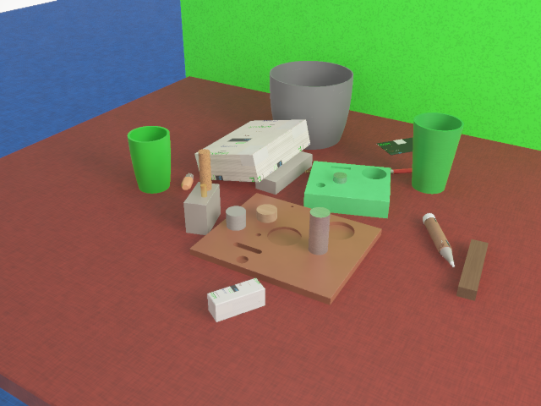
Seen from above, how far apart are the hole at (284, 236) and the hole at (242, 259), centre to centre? 7.9 cm
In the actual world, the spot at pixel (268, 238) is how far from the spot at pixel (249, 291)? 14.2 cm
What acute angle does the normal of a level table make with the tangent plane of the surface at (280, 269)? 90°
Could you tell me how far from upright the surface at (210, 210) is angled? 0°
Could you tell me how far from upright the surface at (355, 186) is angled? 90°
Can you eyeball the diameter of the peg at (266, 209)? 3.0 cm
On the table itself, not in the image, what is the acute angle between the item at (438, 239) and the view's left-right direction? 88°
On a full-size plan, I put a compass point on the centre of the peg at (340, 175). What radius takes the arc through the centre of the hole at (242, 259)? 23.5 cm
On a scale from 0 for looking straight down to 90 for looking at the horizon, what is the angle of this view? 59°
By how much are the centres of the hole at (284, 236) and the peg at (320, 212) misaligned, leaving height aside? 5.5 cm
